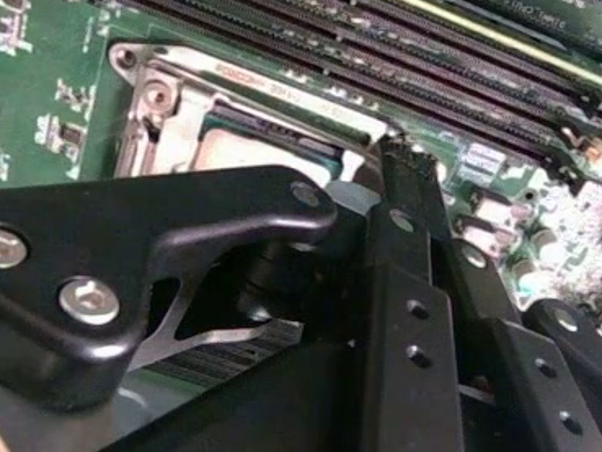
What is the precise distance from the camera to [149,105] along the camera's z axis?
185mm

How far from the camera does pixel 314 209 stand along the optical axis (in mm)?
110

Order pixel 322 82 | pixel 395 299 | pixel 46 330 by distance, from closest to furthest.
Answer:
pixel 46 330 < pixel 395 299 < pixel 322 82

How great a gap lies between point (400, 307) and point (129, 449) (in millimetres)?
41

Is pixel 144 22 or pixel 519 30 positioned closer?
pixel 519 30

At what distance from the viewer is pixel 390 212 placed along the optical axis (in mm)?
121

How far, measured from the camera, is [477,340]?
0.329ft

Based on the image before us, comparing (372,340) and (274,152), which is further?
(274,152)

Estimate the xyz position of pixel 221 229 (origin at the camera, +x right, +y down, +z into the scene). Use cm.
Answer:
(-1.2, 0.0, 9.6)

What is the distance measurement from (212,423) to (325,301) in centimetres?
4.4

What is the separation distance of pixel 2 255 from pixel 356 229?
0.063 metres

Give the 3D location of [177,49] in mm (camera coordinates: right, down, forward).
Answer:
(-34, -49, 181)

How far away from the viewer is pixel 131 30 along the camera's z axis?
18.2 centimetres

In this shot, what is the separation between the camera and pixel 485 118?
18.3 centimetres

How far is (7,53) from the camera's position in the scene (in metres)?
0.189

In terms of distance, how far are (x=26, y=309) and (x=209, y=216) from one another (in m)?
0.033

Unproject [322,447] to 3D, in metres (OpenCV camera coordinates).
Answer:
(0.002, 0.025, 0.073)

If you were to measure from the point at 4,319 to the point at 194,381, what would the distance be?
0.601 ft

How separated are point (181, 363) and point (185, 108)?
101mm

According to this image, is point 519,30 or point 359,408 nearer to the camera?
point 359,408

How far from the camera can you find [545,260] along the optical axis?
0.200 metres

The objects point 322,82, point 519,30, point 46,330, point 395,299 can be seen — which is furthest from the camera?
point 322,82

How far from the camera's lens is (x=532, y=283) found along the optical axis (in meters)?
0.204
